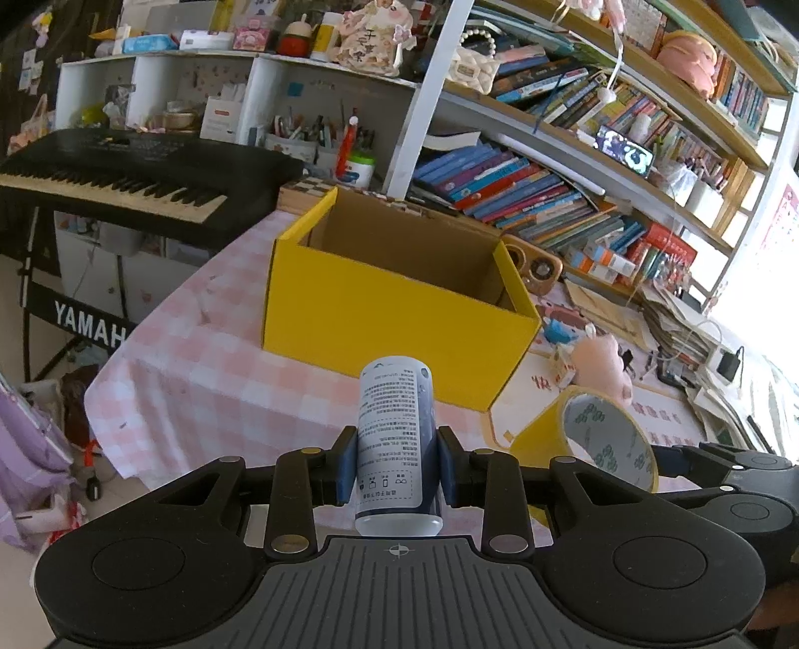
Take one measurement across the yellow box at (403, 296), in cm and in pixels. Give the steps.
Physical span: about 23.7 cm
Endpoints: (271, 260), (535, 333)
Span in pixels = sqrt((535 - 271)^2 + (333 - 260)^2) = 274 px
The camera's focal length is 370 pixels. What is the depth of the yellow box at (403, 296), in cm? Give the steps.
Distance = focal length * physical span / span in pixels = 370 * 23.7 / 274 = 32.0 cm
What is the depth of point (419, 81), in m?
0.644
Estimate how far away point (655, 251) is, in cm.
85.9
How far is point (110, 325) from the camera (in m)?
0.769
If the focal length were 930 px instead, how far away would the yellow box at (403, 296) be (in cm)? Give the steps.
Distance = focal length * physical span / span in pixels = 930 * 23.7 / 274 = 80.4 cm
